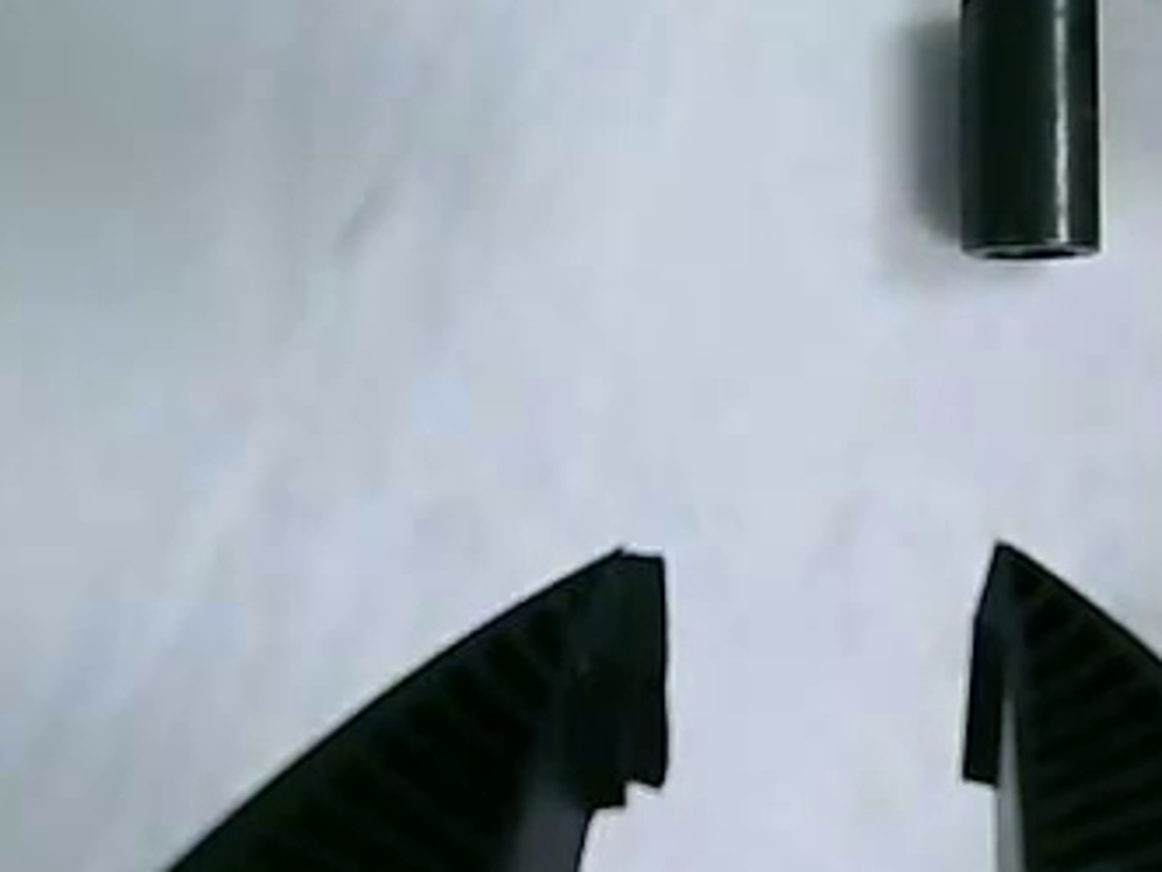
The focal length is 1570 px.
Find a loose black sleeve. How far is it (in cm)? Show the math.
Pixel: (1030, 117)
Edges: (960, 119), (1097, 119)
Apparent size = 1097 - 960 = 137 px
Real size ~ 1.8 cm
Depth = focal length * real size / apparent size = 1570 * 1.8 / 137 = 20.6 cm
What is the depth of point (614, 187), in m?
0.224
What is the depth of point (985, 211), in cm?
21.5
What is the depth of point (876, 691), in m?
0.221
